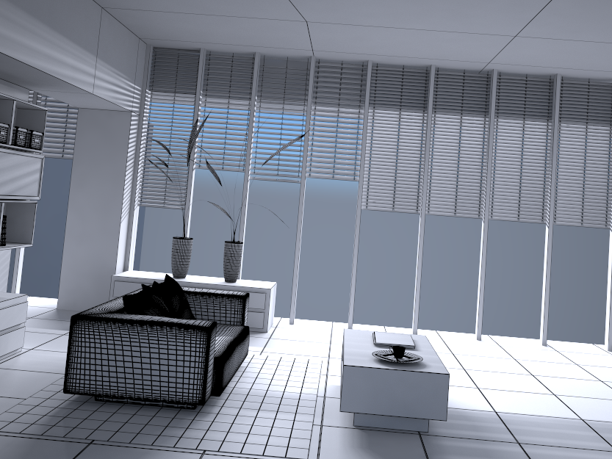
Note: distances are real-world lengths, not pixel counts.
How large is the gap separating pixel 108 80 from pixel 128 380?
340cm

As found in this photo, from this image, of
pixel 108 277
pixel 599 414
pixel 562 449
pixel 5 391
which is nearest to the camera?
pixel 562 449

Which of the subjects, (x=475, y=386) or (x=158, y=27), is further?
(x=158, y=27)

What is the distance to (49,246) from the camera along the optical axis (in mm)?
15532

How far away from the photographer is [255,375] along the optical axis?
16.9ft

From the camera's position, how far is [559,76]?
23.4 feet

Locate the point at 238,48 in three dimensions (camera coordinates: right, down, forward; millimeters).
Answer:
(-774, -2060, 7247)

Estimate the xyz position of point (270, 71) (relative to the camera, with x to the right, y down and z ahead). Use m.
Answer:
(-0.41, -1.85, 7.45)

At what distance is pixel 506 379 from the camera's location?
5.63m

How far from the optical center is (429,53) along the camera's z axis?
6702 millimetres

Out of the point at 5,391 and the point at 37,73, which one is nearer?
the point at 5,391

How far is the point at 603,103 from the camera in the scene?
7248 mm

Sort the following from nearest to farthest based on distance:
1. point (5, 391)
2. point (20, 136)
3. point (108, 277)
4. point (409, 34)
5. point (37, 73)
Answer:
point (5, 391) → point (37, 73) → point (20, 136) → point (409, 34) → point (108, 277)

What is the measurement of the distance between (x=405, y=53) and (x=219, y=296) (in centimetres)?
330

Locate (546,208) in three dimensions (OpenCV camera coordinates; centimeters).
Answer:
(274, -23, 729)

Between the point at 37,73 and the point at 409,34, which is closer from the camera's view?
the point at 37,73

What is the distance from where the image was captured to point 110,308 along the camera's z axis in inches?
176

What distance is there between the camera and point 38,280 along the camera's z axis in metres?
15.3

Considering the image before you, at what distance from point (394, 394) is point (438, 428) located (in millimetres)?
436

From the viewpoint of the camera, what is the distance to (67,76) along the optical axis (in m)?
5.49

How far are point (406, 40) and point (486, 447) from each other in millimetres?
3908

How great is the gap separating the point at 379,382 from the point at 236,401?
1033 mm

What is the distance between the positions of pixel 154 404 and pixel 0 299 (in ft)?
5.54
